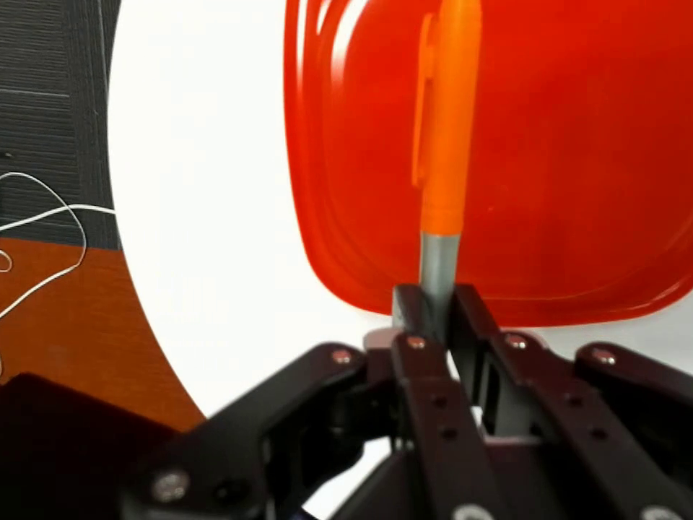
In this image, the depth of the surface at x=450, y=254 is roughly 16.4 centimeters.
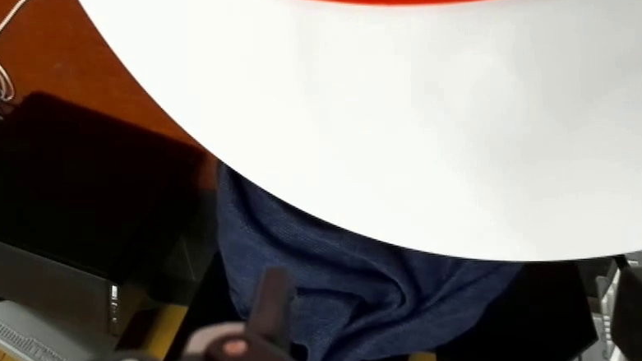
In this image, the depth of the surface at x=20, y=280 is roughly 129.0 centimeters.
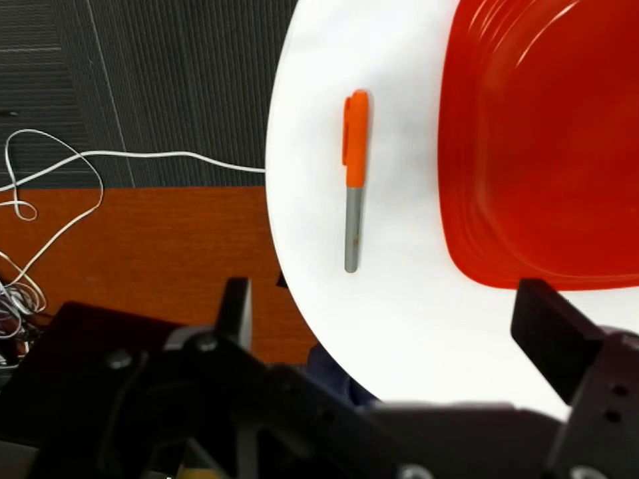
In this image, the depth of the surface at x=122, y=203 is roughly 120.6 centimeters.
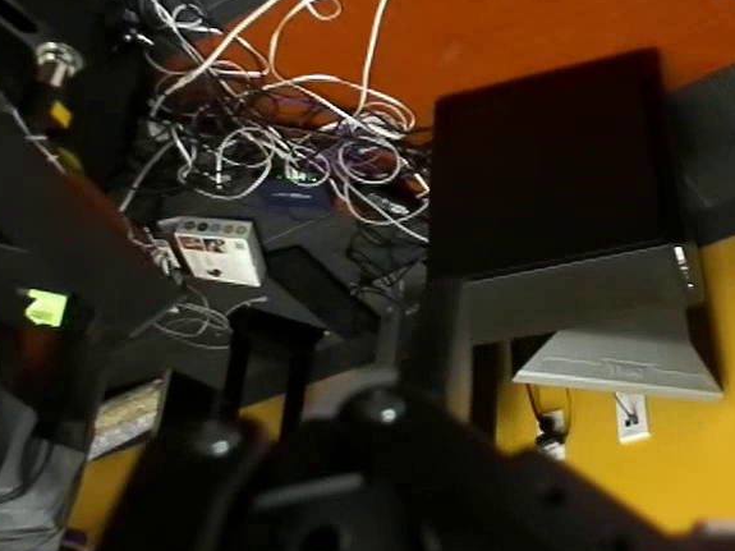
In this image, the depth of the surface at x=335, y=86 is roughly 186.4 centimeters.
